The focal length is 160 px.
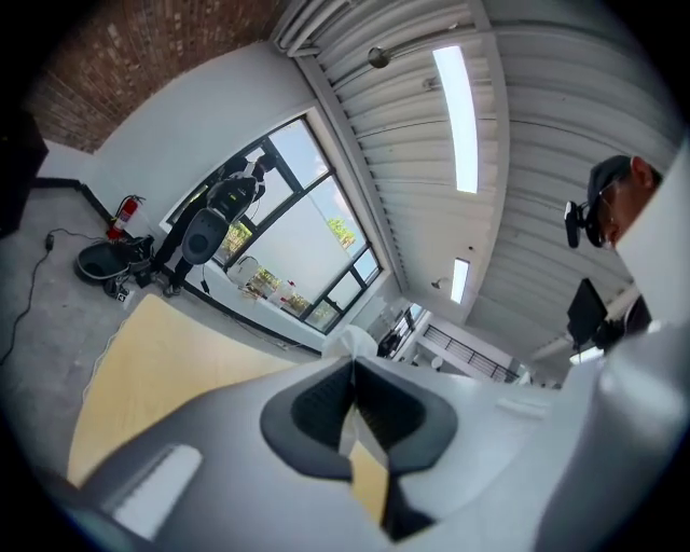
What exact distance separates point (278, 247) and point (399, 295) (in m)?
3.57

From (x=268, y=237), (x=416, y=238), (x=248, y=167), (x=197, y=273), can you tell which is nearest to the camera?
(x=248, y=167)

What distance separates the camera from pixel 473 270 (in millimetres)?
2239

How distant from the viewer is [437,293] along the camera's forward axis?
367.2 cm

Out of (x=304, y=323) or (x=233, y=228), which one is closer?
(x=233, y=228)

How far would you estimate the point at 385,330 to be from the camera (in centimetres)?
384.0

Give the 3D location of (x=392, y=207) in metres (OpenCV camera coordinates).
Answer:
(0.750, -1.156, 2.553)

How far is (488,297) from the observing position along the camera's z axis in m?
2.36

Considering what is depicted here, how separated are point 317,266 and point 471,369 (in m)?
6.39

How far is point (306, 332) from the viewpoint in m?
2.77

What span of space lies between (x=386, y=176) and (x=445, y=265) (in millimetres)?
1861

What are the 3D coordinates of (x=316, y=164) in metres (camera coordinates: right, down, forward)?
(-0.476, -1.680, 2.132)

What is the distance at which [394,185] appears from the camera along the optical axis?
7.083 feet

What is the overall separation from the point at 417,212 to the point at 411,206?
0.454 ft

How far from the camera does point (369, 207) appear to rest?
8.669 ft

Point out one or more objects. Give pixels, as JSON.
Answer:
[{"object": "tissue", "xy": [352, 343]}]

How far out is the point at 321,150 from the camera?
2.04m

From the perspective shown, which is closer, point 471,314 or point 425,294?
point 471,314
